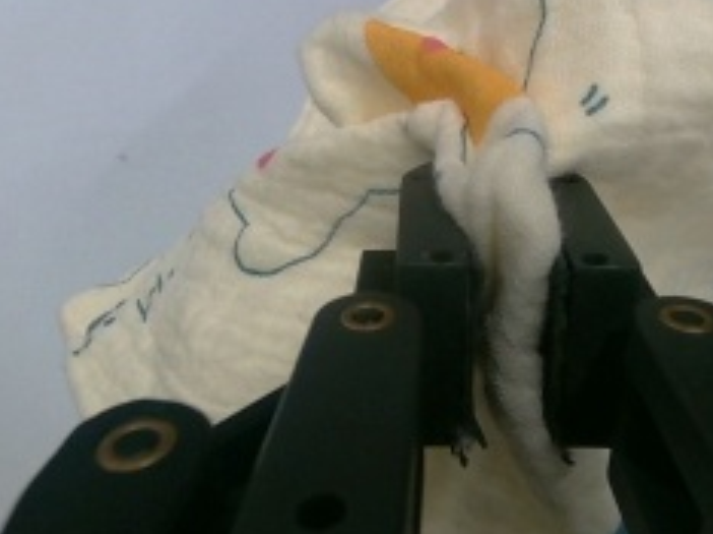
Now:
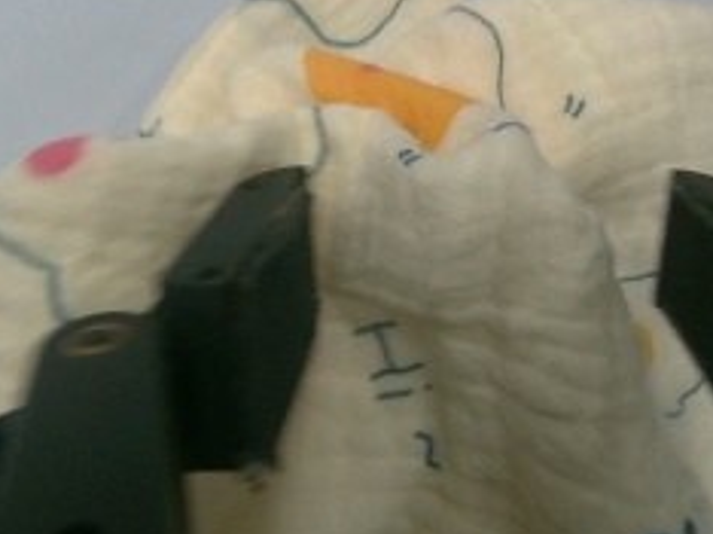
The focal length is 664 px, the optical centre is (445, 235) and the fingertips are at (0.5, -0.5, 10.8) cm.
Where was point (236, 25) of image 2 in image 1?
[379, 122]
